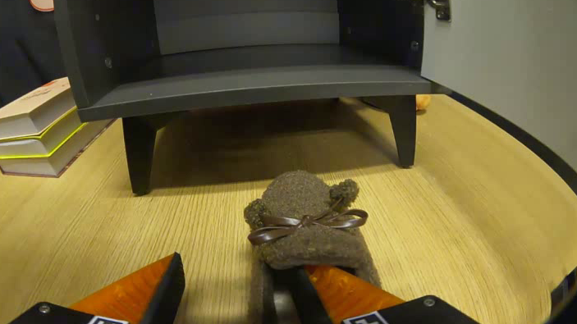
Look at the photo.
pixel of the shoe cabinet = (x=258, y=85)
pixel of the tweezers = can't see any tweezers
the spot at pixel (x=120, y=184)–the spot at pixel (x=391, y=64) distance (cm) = 36.0
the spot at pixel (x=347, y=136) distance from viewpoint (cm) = 36.5
